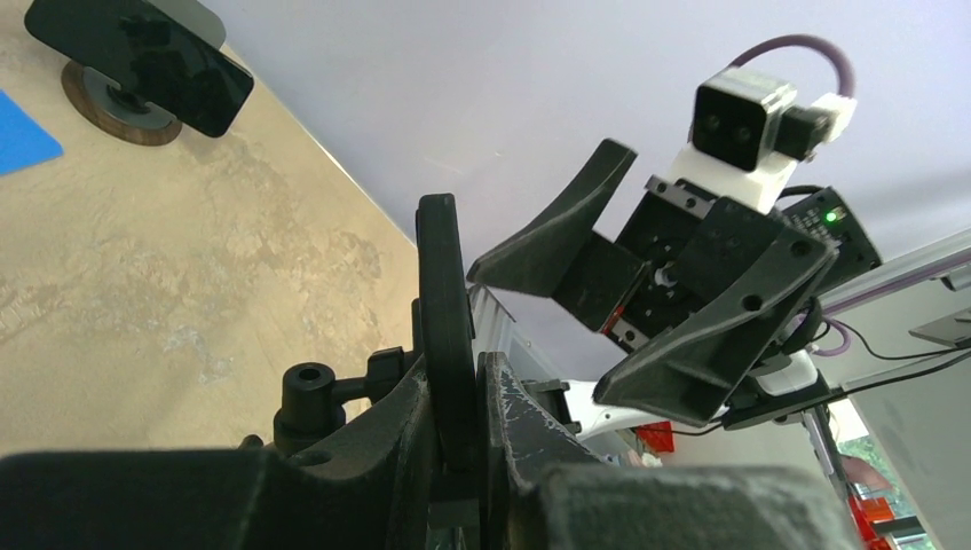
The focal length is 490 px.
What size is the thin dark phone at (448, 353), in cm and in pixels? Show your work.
Actual size ≈ 8.3 cm
Edges: (437, 195), (457, 473)
Size in pixels = sqrt((457 - 437)^2 + (473 - 195)^2) = 279 px
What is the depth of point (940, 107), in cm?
57.0
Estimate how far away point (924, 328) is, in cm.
68.0
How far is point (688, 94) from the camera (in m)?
0.613
